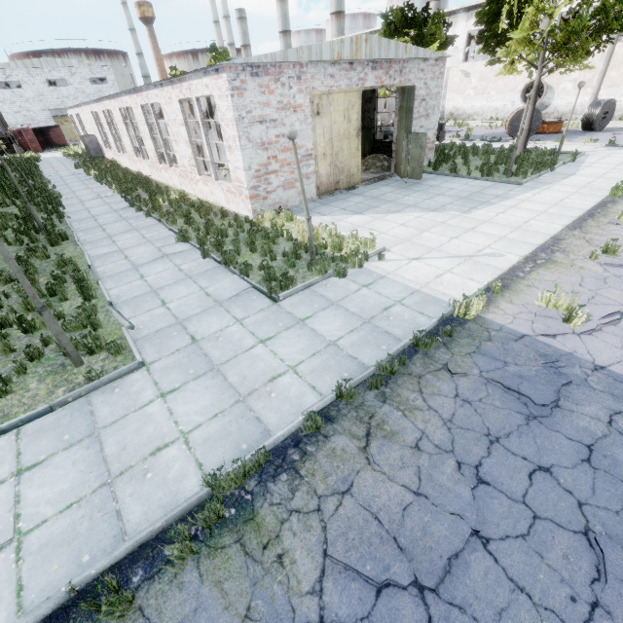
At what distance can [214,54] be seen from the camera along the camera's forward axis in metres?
39.2

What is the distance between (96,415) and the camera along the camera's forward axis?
509 cm

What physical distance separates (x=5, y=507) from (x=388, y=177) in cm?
1784

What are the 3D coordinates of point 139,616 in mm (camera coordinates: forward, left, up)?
(3021, 1667, -2960)

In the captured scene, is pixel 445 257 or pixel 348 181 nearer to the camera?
pixel 445 257

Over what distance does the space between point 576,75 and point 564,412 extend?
3744 cm

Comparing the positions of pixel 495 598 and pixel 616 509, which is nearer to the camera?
pixel 495 598

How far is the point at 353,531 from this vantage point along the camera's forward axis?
3.45m

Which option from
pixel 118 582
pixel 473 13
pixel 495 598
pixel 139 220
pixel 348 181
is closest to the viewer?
pixel 495 598

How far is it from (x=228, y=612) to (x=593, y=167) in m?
21.3

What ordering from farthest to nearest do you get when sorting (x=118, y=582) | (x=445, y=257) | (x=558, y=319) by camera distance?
(x=445, y=257)
(x=558, y=319)
(x=118, y=582)

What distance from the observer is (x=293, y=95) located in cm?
1179

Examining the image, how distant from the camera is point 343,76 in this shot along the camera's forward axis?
12.8 meters

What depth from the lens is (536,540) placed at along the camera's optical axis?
10.7 feet

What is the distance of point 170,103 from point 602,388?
18.2 meters

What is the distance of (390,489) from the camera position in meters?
3.79

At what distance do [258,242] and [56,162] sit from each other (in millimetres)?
38826

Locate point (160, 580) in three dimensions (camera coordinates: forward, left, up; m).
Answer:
(3.24, 1.57, -2.80)

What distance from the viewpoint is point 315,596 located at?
304 cm

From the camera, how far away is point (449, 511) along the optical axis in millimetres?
3527

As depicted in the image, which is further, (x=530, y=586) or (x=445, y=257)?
(x=445, y=257)

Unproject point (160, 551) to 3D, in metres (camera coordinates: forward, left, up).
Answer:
(3.45, 1.68, -2.66)

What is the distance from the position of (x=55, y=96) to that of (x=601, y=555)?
260 feet
